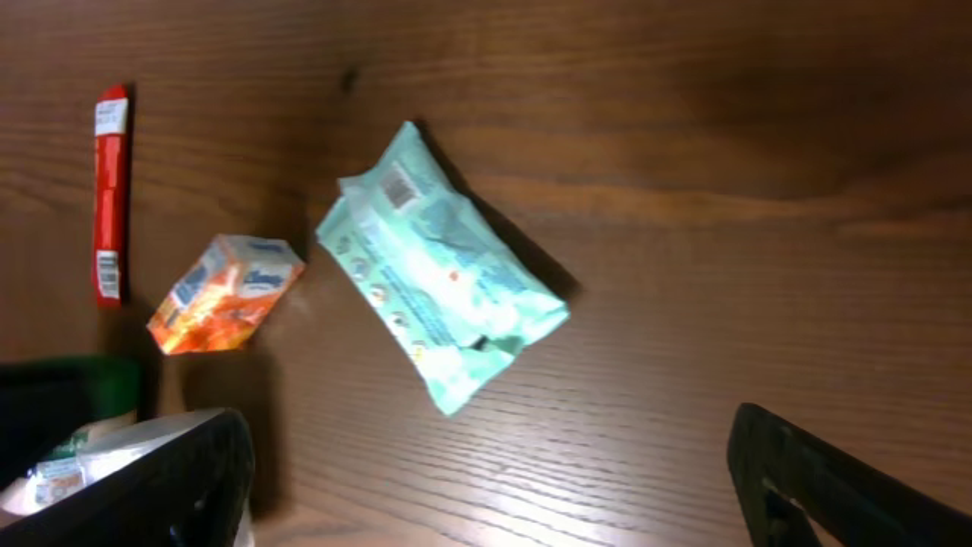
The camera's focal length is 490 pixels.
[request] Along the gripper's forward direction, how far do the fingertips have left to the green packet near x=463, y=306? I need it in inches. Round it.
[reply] 5in
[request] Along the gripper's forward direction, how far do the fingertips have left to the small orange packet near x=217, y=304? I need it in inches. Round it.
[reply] 6in
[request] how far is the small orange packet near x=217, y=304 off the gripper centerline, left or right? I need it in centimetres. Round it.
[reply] 14cm left
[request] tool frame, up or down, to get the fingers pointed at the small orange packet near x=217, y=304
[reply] down
